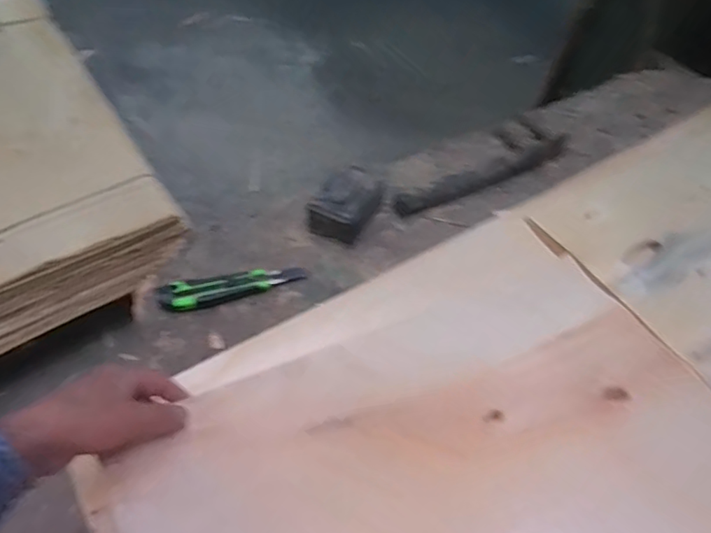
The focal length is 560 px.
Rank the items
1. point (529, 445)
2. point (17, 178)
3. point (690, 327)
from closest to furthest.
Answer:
point (529, 445)
point (690, 327)
point (17, 178)

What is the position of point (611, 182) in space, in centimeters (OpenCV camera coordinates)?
(36.3, -12.0, 79.7)

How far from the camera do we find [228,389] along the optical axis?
525 millimetres

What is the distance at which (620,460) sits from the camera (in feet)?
1.837

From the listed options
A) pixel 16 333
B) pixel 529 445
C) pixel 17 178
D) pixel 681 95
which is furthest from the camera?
pixel 17 178

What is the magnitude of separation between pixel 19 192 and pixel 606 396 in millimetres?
1444

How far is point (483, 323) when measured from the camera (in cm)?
65.0

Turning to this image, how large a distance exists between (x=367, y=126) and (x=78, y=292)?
1197 mm

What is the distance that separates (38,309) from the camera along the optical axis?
1295 mm

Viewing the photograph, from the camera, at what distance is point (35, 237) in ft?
4.203

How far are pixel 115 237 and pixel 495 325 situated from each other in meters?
1.022

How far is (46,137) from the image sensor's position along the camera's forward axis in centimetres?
153.3

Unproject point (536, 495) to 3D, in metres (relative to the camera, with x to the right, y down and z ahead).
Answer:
(0.174, 0.221, 0.542)

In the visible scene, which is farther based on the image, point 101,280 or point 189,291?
point 101,280

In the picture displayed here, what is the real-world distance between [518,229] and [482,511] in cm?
35.9

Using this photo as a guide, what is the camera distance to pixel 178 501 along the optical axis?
486mm

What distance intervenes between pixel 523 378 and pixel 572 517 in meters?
0.141

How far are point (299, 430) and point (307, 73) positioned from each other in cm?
201.4

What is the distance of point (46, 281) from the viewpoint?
4.200 ft

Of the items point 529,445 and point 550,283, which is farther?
point 550,283

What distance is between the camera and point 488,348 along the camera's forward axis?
62.9cm

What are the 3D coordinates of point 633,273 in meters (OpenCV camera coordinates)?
(0.341, 0.009, 0.691)
